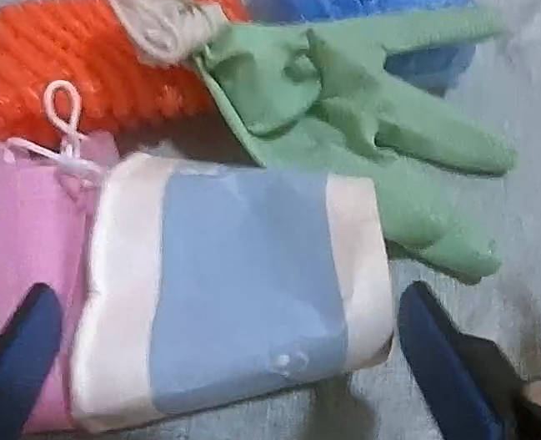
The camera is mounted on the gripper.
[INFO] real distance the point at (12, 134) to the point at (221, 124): 3 inches
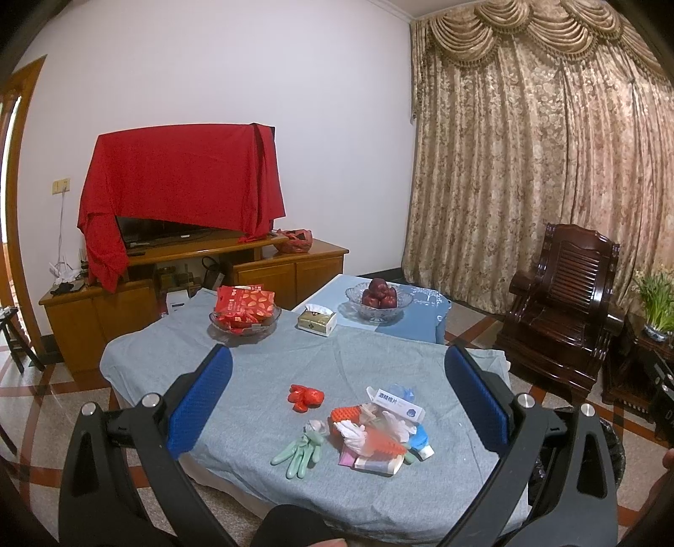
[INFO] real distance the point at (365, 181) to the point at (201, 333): 80 inches
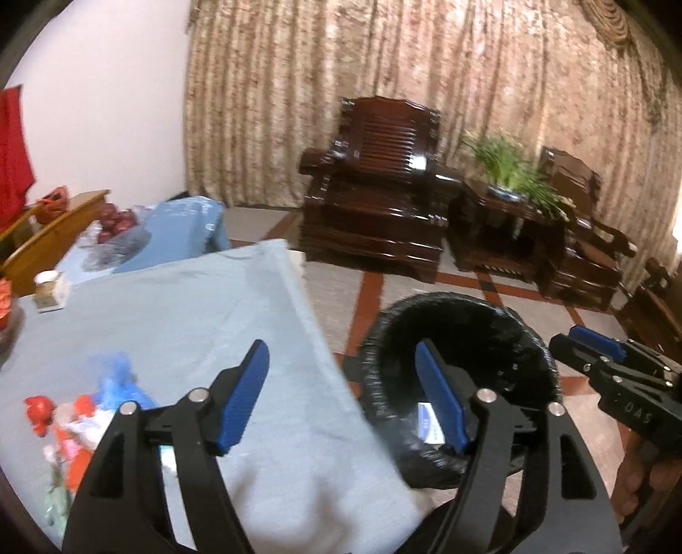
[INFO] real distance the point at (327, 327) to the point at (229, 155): 74 inches
